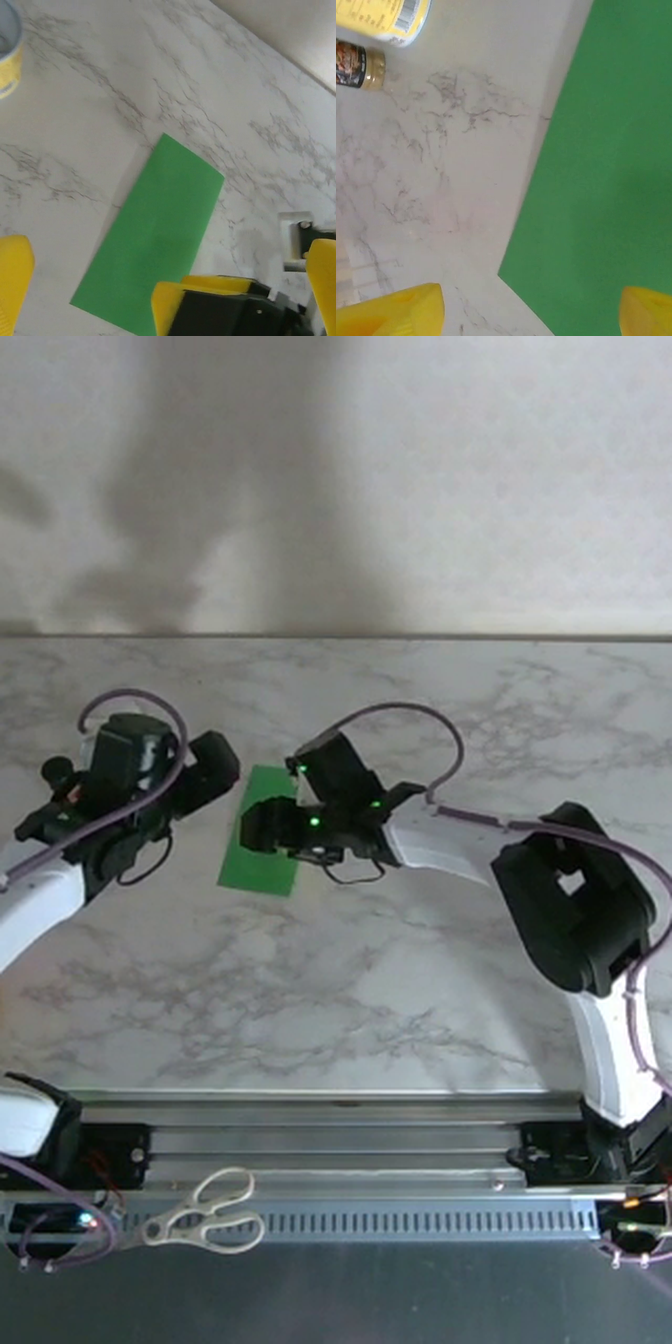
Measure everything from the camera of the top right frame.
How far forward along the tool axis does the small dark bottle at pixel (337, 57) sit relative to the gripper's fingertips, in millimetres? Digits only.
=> 187
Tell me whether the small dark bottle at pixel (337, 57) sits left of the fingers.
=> Yep
